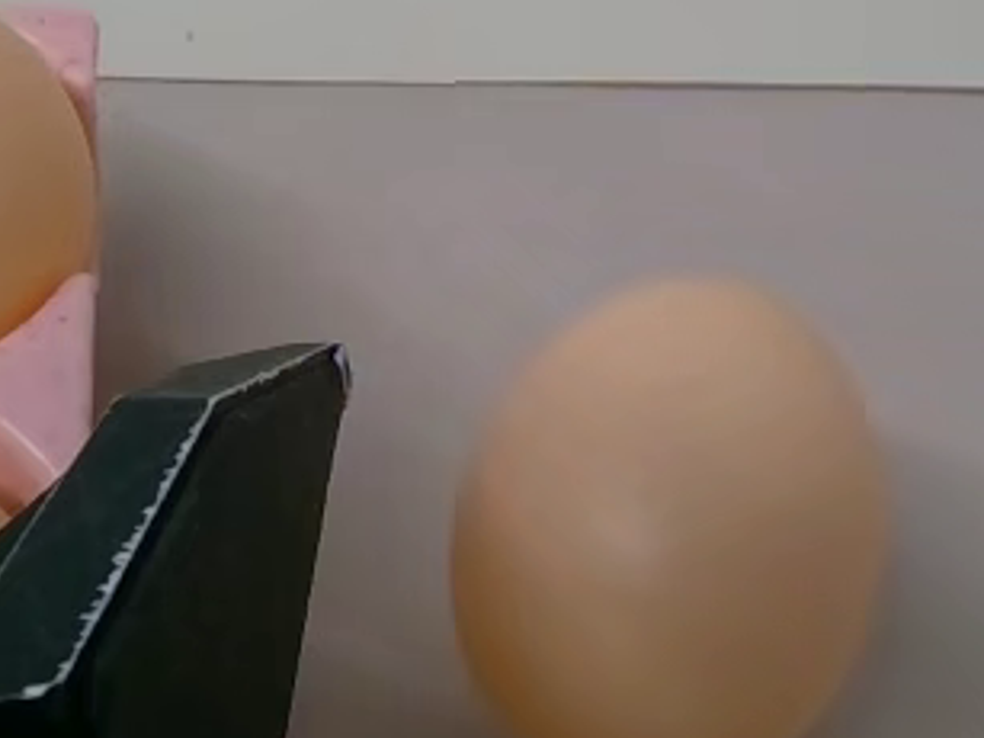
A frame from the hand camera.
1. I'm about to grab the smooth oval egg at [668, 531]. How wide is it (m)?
That'd be about 0.039 metres.
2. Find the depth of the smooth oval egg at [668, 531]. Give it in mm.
98 millimetres, roughly.
